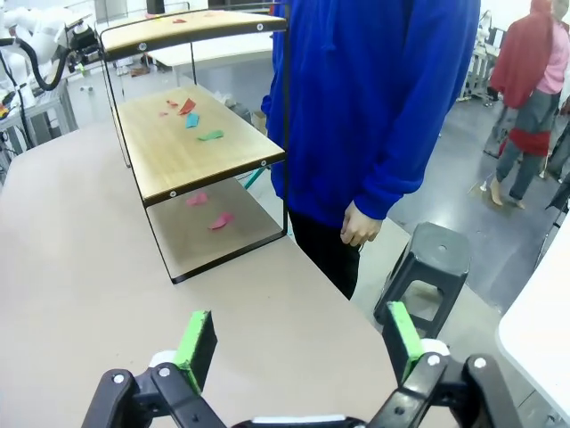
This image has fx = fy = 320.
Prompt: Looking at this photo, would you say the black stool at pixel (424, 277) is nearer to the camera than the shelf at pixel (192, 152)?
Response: No.

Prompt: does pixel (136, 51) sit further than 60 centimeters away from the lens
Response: No.

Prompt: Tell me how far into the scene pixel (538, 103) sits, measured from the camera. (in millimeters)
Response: 1421

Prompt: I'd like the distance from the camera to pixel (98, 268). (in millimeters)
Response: 482

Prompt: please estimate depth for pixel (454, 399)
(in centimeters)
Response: 9.2

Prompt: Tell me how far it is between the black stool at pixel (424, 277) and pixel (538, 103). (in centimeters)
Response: 141.2

